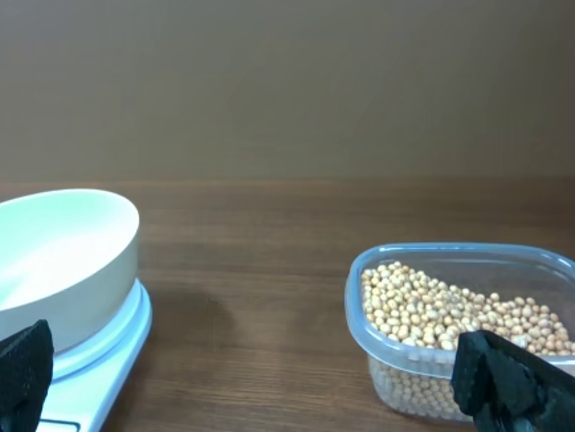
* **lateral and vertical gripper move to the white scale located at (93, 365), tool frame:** left 121 mm, then down 168 mm
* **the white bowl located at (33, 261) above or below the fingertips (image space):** above
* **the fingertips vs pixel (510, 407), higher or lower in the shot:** higher
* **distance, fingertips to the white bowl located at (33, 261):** 360 mm
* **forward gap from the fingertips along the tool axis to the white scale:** 155 mm
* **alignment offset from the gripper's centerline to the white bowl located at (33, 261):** left 208 mm, then down 147 mm
